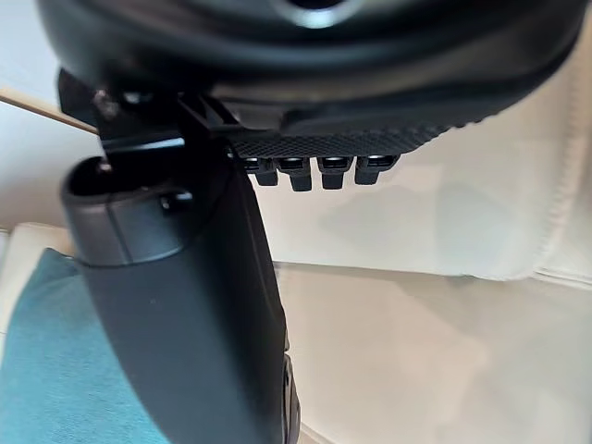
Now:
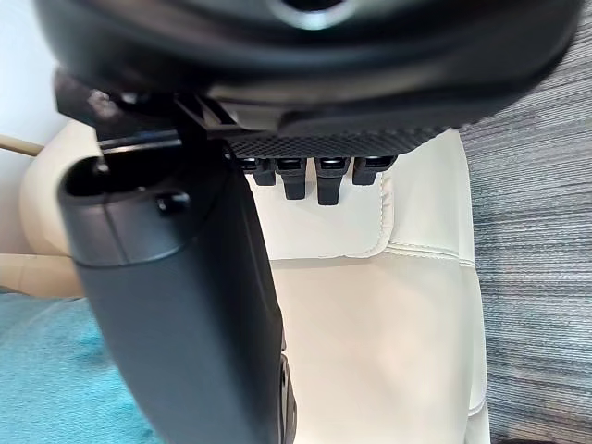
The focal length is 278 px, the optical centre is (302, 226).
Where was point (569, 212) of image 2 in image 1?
out of view
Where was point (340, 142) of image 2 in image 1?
on the gripper
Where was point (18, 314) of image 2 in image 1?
hidden
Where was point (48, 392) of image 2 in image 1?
hidden
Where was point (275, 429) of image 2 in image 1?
on the gripper
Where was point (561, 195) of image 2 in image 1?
out of view
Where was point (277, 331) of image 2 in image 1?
on the gripper
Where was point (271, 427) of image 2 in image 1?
on the gripper
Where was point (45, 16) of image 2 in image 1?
on the gripper
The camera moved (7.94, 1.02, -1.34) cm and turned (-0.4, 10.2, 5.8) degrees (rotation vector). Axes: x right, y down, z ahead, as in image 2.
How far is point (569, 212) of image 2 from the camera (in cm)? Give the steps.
In image 1: out of view, so can't triangulate
Estimated depth ≈ 42.8 cm
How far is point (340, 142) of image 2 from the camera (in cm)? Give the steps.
In image 1: it moves with the camera, so can't triangulate
Estimated depth ≈ 7.7 cm
